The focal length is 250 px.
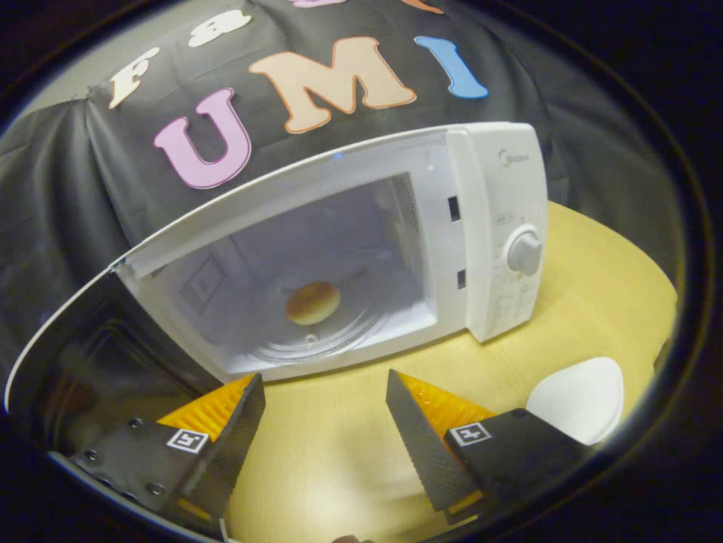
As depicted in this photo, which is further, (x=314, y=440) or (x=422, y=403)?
(x=314, y=440)

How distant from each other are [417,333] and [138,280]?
0.305m

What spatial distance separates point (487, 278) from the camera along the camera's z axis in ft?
0.635

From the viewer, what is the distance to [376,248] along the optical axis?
433mm

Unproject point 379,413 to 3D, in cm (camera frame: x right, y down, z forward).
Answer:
(2.6, 16.5, 21.0)

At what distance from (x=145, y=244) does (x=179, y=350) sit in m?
0.137

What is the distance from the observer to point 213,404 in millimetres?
85

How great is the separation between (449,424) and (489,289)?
5.95 inches

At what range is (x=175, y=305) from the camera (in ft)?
0.676

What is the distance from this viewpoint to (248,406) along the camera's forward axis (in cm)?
9.6

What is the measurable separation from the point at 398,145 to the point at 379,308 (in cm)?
21.1

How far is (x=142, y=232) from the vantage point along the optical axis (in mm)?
520

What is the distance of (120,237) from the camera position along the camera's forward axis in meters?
0.476

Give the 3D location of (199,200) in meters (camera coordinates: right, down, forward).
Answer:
(-0.429, -0.228, 0.521)

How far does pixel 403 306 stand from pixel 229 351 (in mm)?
236

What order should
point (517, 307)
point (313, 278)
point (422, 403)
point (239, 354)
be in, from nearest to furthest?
point (422, 403) → point (517, 307) → point (239, 354) → point (313, 278)

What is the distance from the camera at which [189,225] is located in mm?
155

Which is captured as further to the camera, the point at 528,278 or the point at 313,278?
the point at 313,278

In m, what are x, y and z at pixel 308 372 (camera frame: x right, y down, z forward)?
(-0.060, 0.137, 0.261)

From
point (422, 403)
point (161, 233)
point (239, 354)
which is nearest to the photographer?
point (422, 403)

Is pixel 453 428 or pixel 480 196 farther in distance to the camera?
pixel 480 196

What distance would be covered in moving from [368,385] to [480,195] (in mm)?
240

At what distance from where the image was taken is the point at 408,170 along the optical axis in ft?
0.542
